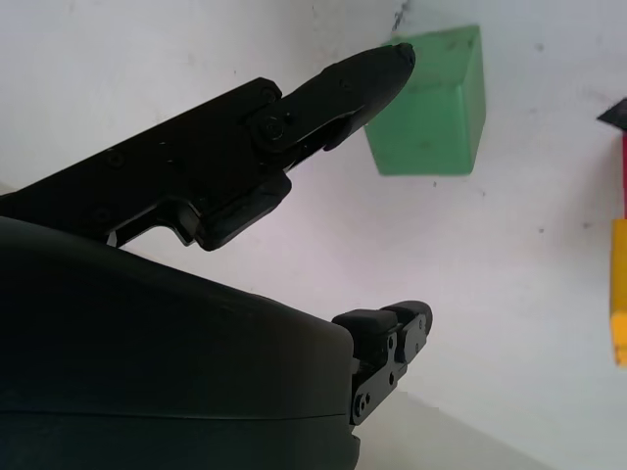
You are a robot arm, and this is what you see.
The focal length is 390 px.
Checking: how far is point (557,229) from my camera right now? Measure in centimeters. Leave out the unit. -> 24.7
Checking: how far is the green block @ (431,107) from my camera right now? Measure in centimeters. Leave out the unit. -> 15.2
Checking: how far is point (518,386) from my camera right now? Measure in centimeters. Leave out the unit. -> 47.3
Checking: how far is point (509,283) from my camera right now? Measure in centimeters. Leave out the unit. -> 31.3
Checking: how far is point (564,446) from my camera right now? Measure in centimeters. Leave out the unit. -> 59.5
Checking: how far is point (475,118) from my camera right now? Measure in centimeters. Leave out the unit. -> 16.9
